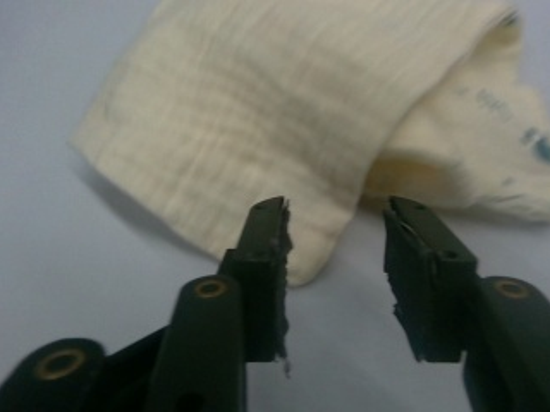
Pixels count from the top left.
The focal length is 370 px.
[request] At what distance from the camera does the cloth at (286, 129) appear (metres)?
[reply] around 0.146 m
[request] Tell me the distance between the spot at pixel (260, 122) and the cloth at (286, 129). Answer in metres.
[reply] around 0.014 m
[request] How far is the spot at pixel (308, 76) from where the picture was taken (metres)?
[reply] around 0.139 m
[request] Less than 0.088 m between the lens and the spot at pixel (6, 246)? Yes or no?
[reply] no
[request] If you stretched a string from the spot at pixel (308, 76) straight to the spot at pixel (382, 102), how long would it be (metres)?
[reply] around 0.030 m
